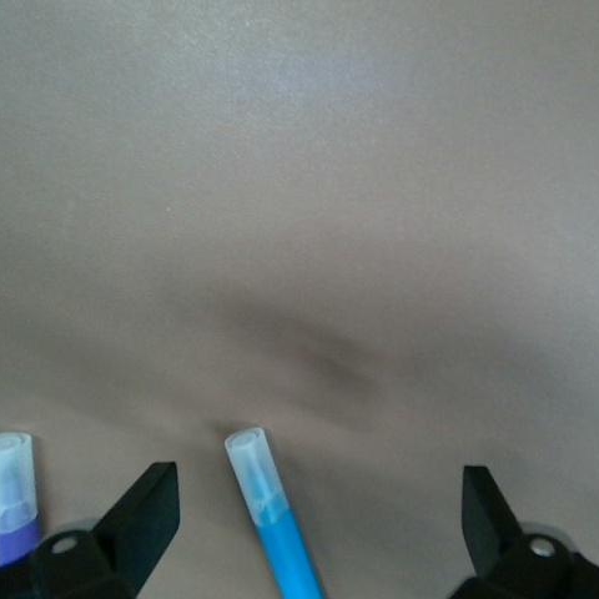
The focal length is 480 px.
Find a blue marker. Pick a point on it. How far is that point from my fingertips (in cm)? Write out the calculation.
Where the fingertips would meet: at (325, 477), depth ~ 16.4 cm
Blue marker: at (247, 449), depth ~ 18.5 cm
Forward = object depth - fingertip depth = 18.5 - 16.4 = 2.1 cm
Right of the fingertips ~ -3.1 cm
Down from the fingertips ~ -0.3 cm
Distance = sqrt(forward**2 + right**2 + down**2) = sqrt(2.1**2 + (-3.1)**2 + (-0.3)**2) = 3.8 cm
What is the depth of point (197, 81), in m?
0.16
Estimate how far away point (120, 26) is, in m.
0.16
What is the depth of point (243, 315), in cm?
17.9
